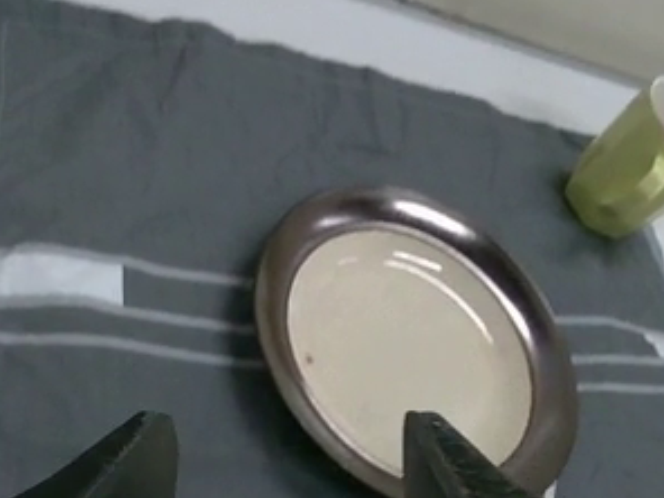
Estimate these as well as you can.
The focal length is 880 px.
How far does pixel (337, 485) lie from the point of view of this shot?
about 467 millimetres
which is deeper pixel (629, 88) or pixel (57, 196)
pixel (629, 88)
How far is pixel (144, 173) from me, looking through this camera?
about 518 millimetres
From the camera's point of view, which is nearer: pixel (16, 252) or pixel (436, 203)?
pixel (16, 252)
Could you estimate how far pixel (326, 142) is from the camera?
about 605 millimetres
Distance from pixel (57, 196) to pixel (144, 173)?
about 56 millimetres
